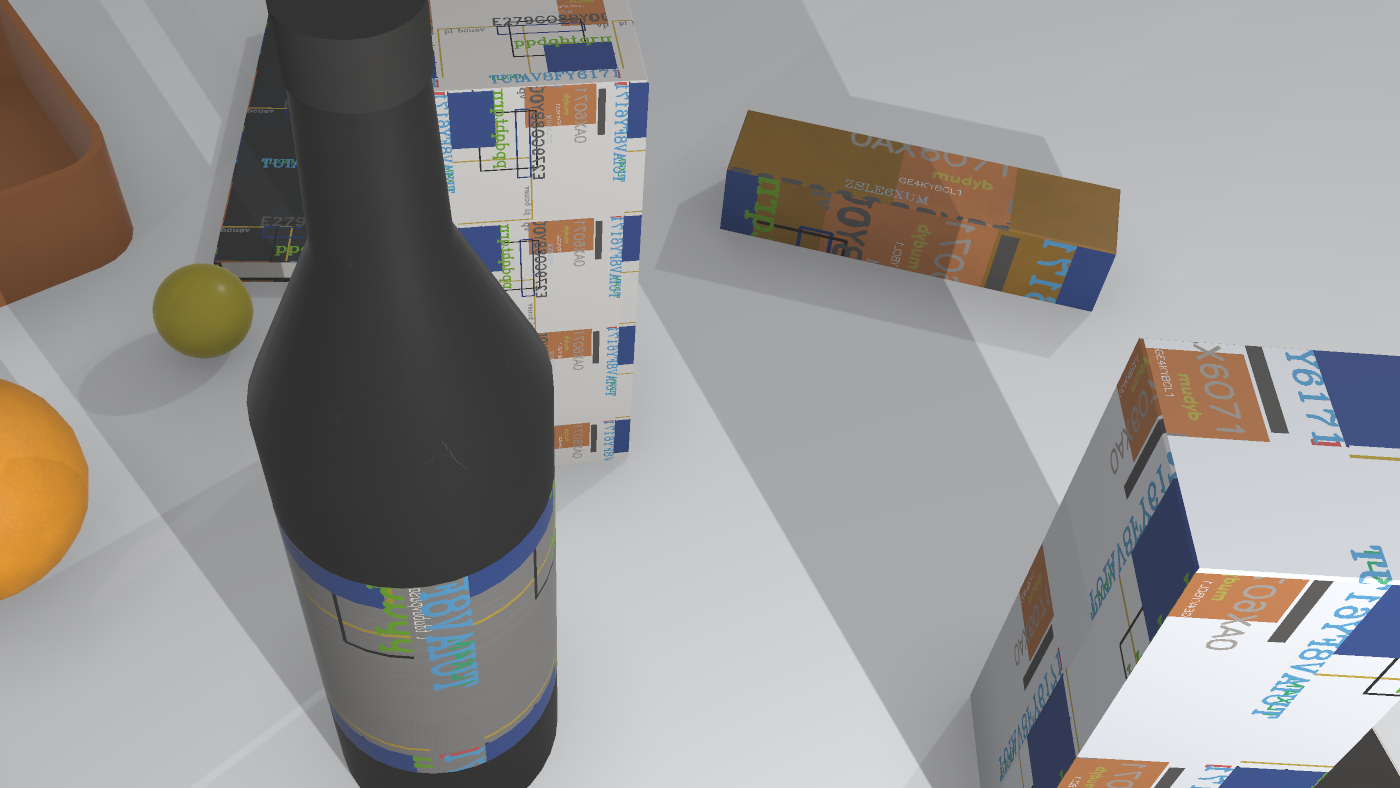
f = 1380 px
Operator: How far away does the box at pixel (921,210) sit from the point where this was shot? Tell me briefly.
Robot: Roughly 0.626 metres.
Operator: Compared with the bottle at pixel (406,427), is the ball at pixel (202,310) closer to the camera? True or false?
Robot: false
Operator: How far into the scene is pixel (229,335), counting from the camera? Tell me briefly.
Robot: 0.571 metres from the camera.
Operator: How much greater is the camera distance to pixel (849,221) than to pixel (1212,487)? Tell me briefly.
Robot: Around 0.310 metres deeper.
Operator: What is the distance between the ball at pixel (202,310) and pixel (5,290), measured point to point? Tell me briefly.
Robot: About 0.103 metres.
